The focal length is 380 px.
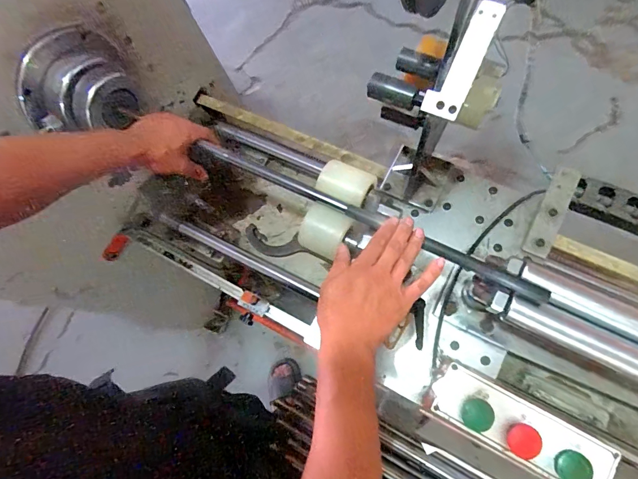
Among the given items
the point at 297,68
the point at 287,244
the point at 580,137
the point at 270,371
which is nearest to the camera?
the point at 287,244

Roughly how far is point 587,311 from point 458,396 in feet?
0.63

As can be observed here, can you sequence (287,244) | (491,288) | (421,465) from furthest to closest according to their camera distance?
1. (287,244)
2. (421,465)
3. (491,288)

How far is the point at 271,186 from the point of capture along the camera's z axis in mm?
814

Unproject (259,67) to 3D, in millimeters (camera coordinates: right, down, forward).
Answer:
(-268, -777, 1746)

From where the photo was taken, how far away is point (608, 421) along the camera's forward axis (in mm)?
602

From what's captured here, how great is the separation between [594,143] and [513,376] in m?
1.43

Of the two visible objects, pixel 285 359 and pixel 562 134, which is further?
pixel 562 134

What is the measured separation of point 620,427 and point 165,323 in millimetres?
1215

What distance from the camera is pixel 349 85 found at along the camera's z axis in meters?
1.70

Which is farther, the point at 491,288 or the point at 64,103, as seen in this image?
the point at 64,103

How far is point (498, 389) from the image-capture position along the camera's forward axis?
1.613 ft

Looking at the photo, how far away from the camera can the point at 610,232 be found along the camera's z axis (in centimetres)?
124.1

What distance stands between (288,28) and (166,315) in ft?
4.41

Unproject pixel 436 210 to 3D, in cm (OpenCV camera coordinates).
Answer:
(20.9, -5.1, 66.8)

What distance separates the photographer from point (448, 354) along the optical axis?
0.59 m

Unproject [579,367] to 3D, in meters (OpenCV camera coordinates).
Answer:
(0.387, 0.190, 0.549)

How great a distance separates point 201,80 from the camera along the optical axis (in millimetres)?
904

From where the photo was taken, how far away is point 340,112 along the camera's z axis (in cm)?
170.6

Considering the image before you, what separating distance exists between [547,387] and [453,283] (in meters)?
0.25

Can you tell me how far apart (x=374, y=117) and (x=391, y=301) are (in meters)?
1.41

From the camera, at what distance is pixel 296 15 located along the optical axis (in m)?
1.74

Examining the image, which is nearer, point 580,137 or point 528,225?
point 528,225
